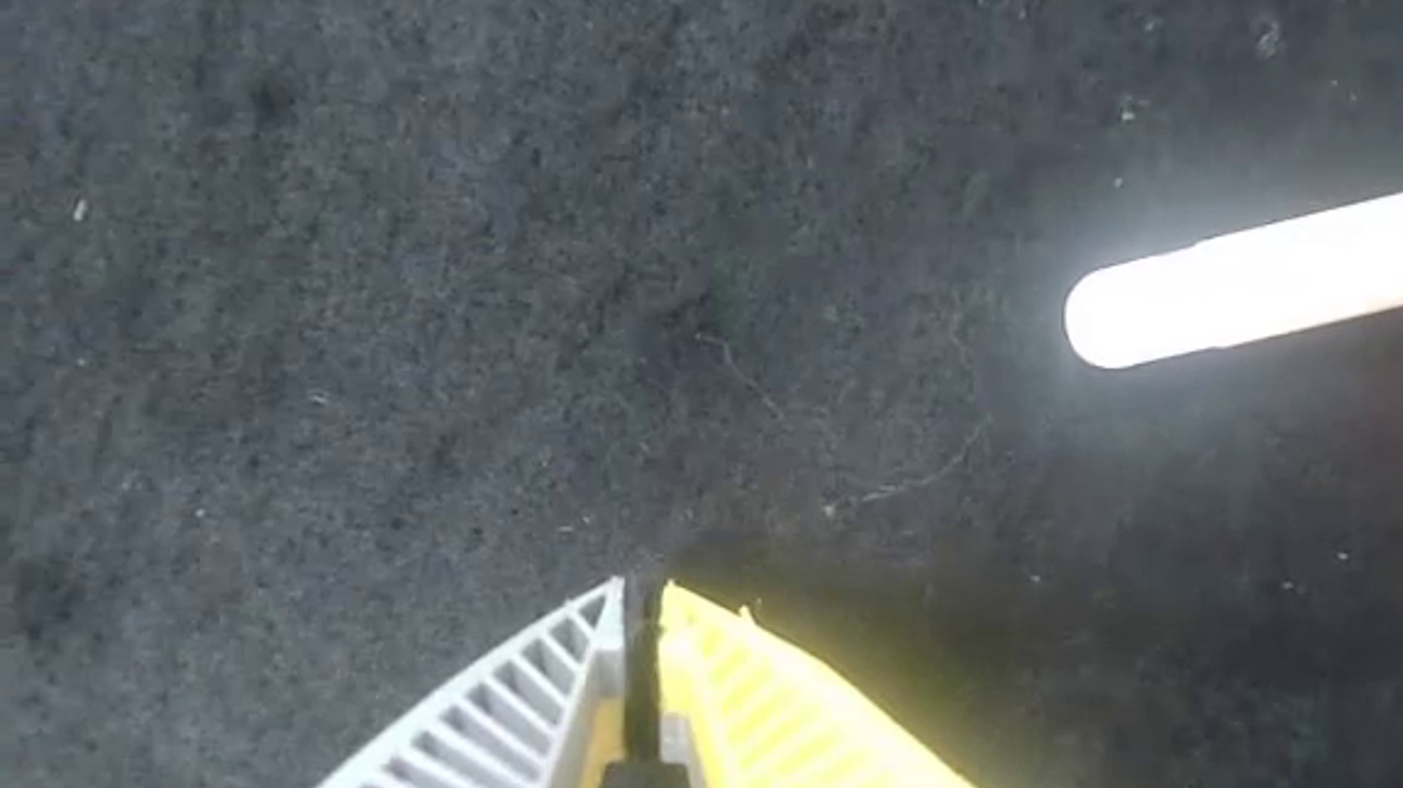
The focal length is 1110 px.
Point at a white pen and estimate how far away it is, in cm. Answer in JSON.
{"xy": [1318, 269], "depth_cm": 13.9}
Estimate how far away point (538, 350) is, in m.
0.151
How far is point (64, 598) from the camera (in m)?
0.156
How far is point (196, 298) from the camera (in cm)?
15.6
